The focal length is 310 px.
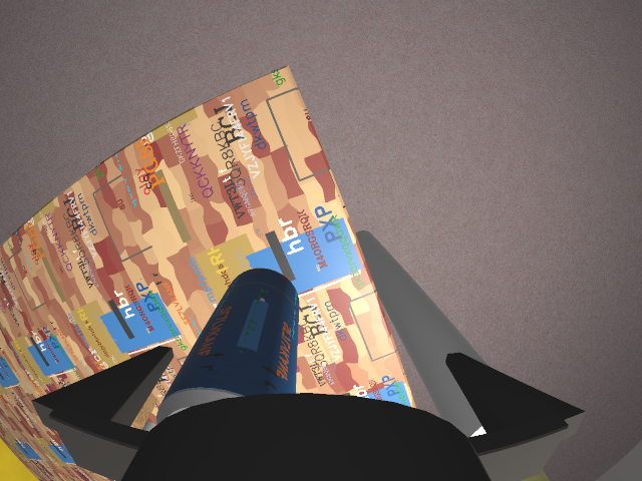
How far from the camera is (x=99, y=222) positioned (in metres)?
0.201

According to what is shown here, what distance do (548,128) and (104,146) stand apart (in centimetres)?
188.1

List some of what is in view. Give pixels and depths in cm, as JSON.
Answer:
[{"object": "can", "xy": [242, 345], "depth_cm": 11.8}]

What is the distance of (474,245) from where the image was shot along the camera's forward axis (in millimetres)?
1166

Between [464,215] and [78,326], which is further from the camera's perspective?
[464,215]

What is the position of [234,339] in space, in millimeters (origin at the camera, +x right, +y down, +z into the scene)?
(-36, 41, 121)

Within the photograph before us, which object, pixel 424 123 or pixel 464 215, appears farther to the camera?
pixel 464 215

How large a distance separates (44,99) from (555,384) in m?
3.190

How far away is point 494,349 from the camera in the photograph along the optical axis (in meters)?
1.301

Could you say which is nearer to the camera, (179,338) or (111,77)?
(179,338)

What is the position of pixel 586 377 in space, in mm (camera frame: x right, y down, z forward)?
(1833, 946, 1444)

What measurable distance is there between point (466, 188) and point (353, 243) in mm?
1069

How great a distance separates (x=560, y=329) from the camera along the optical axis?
131.1 centimetres

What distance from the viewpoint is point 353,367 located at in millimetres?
239

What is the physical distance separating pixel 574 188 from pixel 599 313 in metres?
0.859

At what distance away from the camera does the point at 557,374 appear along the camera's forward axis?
4.584 ft

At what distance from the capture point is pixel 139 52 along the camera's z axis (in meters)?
0.923

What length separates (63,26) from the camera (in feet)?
2.753
